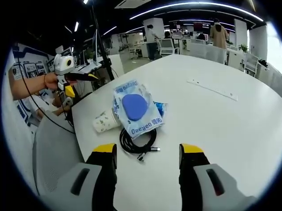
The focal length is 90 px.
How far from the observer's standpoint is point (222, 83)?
0.372 m

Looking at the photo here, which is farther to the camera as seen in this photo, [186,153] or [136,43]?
[136,43]

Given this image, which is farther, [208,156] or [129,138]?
[129,138]

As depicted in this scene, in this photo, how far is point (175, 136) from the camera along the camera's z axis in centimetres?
24.5

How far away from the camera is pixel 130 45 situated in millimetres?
4321

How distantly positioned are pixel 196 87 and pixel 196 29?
3195mm

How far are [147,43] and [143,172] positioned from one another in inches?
155.65

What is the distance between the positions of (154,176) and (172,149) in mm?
87

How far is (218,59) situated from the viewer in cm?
67.4

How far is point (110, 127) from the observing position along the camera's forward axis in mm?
285

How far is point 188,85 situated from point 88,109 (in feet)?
1.726

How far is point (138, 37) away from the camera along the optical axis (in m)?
4.077

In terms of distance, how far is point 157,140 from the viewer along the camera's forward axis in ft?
0.818

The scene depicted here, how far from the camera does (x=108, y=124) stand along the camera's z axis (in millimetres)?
277

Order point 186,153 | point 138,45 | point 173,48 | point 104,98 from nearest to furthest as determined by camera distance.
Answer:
point 186,153, point 104,98, point 173,48, point 138,45

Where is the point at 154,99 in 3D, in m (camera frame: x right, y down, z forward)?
(0.057, -0.026, 0.391)

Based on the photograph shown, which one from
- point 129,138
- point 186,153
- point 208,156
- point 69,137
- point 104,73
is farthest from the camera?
point 104,73

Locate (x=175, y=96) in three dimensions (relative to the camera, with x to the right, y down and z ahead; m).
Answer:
(0.145, -0.039, 0.377)

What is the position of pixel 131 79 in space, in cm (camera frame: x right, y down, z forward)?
(-6.3, -17.1, 59.7)

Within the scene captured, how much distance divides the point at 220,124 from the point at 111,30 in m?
6.129

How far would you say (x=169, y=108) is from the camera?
0.331 m

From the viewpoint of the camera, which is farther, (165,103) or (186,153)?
(165,103)

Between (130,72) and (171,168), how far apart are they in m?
0.678
